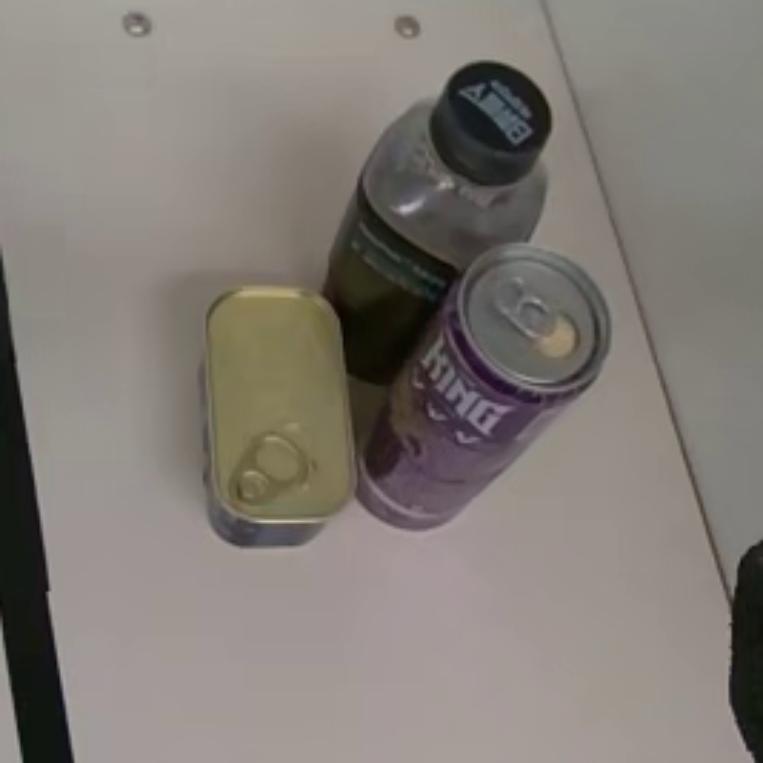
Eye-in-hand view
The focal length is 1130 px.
the purple can seen at (518,341) width:
51mm
the bottle cap seen at (492,115) real width:
37mm
straight-line distance the purple can seen at (518,341) to the bottle cap seen at (492,115):
78mm
